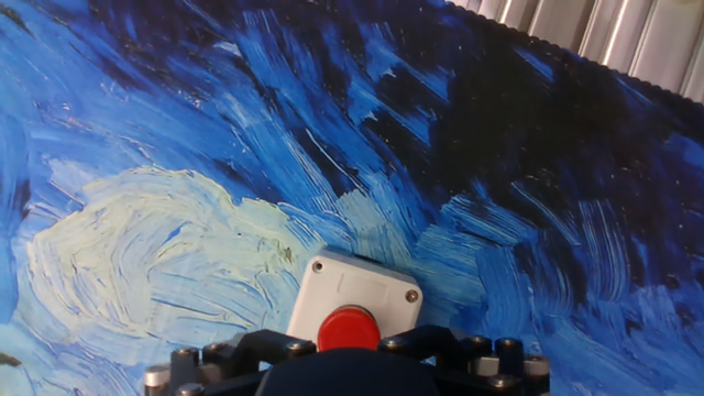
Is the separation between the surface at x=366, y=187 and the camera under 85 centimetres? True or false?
True
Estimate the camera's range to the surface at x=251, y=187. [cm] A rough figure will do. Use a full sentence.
Looking through the camera, the surface at x=251, y=187 is about 36 centimetres away.
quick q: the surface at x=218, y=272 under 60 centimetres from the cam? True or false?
True
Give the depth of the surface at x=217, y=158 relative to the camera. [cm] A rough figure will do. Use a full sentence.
The estimated depth of the surface at x=217, y=158 from the camera is 36 centimetres.
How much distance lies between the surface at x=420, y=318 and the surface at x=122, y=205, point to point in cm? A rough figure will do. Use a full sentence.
The surface at x=122, y=205 lies at a distance from the surface at x=420, y=318 of about 23 centimetres.
